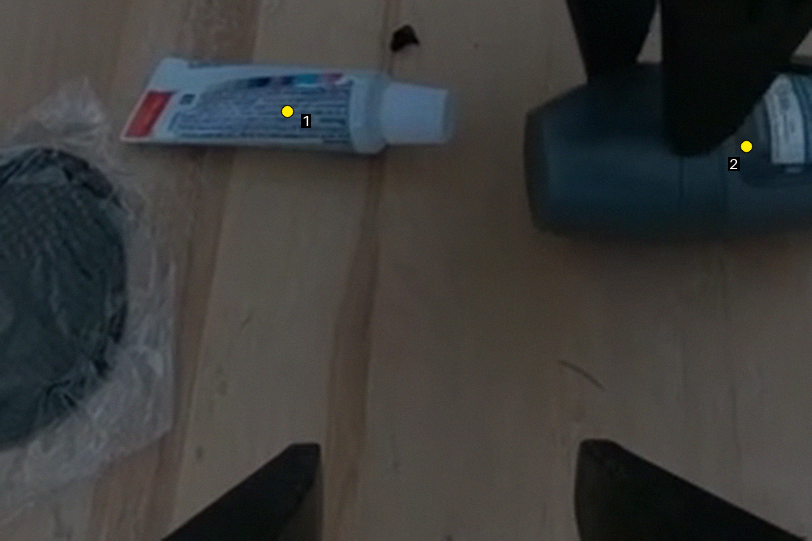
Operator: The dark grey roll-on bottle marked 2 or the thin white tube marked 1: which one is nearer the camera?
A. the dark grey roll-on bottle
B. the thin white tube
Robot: A.
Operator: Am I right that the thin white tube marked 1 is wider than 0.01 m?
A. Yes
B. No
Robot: A.
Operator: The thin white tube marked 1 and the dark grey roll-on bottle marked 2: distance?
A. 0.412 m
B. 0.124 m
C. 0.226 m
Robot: B.
